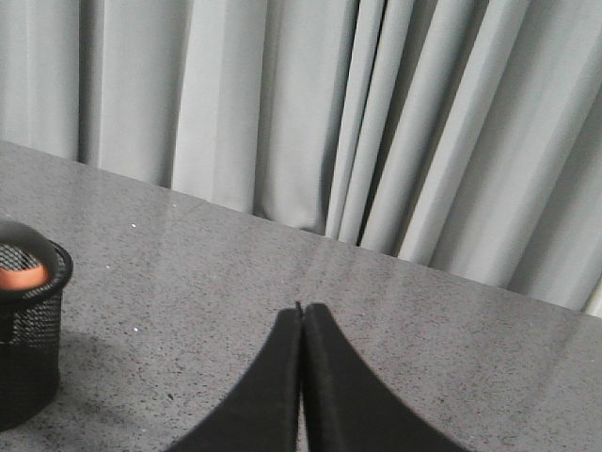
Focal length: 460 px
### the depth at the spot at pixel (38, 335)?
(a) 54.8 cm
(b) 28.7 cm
b

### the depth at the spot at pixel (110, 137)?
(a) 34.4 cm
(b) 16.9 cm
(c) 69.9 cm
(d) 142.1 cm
c

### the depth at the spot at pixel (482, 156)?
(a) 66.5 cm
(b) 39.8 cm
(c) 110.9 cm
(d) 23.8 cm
a

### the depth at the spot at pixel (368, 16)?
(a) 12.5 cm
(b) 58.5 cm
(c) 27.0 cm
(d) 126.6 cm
b

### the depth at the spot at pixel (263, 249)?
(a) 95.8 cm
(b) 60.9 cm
b

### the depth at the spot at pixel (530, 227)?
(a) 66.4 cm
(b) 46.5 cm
a

